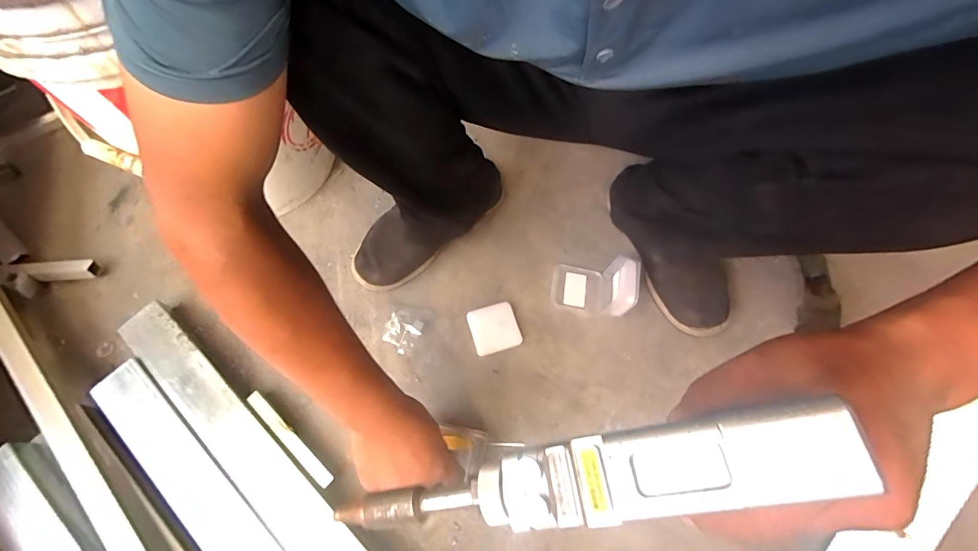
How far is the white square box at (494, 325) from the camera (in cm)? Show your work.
Edge pixels: (471, 335), (517, 321)
True size ≈ 6.5 cm
Size in pixels = √((517 − 471)² + (335 − 321)²) = 48 px
Focal length ≈ 430 px
Distance = focal length × true size ÷ size in pixels = 430 × 6.5 ÷ 48 = 58.2 cm
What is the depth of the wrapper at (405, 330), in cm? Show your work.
Edge pixels: (419, 318), (398, 353)
True size ≈ 5.6 cm
Size in pixels = √((419 − 398)² + (353 − 318)²) = 41 px
Distance = focal length × true size ÷ size in pixels = 430 × 5.6 ÷ 41 = 58.7 cm
